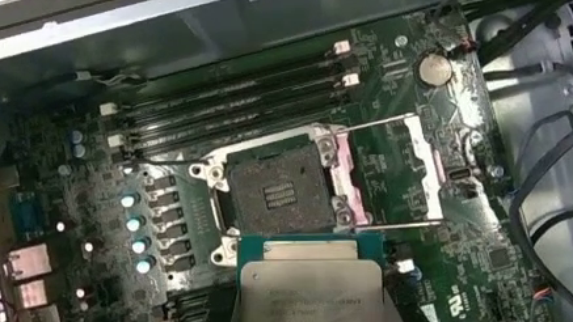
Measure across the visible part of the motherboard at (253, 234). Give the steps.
True span ≈ 30.1 cm
Endpoints: (14, 289), (508, 177)
Span in pixels = √((508 - 14)² + (289 - 177)²) = 507 px
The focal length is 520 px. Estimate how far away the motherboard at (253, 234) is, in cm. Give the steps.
Depth = focal length · true span / span in pixels = 520 · 30.1 / 507 = 30.9 cm
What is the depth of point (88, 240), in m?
0.32
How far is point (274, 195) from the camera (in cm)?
32.2
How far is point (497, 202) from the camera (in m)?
0.32
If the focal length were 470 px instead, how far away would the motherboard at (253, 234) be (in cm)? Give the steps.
Depth = focal length · true span / span in pixels = 470 · 30.1 / 507 = 27.9 cm
